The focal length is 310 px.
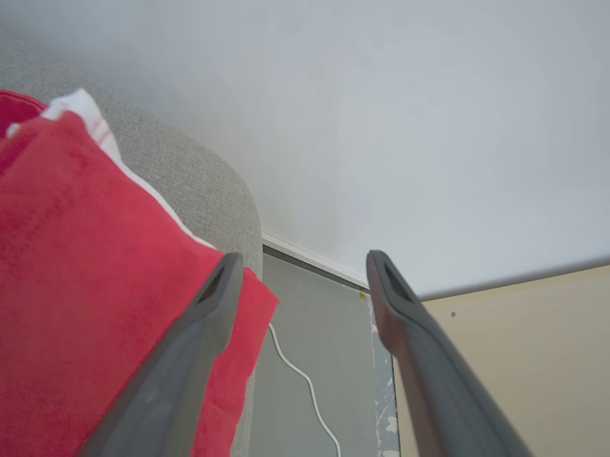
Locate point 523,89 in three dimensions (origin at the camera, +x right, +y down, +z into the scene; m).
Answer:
(0.236, -0.150, 0.335)

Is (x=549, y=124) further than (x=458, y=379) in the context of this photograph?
Yes

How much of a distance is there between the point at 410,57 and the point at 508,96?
0.125m

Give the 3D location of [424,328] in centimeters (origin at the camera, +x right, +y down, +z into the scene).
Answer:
(3.1, 2.6, 7.7)

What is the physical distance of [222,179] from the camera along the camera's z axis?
0.300 m

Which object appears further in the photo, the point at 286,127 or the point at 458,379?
the point at 286,127

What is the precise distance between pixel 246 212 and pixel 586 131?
16.42 inches

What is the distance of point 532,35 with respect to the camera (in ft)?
0.963

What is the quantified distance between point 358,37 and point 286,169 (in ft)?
0.620

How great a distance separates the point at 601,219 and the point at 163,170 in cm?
66.4

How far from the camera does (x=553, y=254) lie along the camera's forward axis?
0.600 m

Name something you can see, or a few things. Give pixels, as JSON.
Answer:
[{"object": "garment", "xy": [35, 286]}, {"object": "white cable", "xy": [312, 393]}, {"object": "beige panel", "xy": [575, 355]}]

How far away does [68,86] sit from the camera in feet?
0.728

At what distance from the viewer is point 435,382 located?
0.063 meters

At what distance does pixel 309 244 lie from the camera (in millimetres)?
600

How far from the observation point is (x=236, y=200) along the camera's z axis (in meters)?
0.299

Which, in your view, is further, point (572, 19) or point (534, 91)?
point (534, 91)

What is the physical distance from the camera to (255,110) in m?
0.375
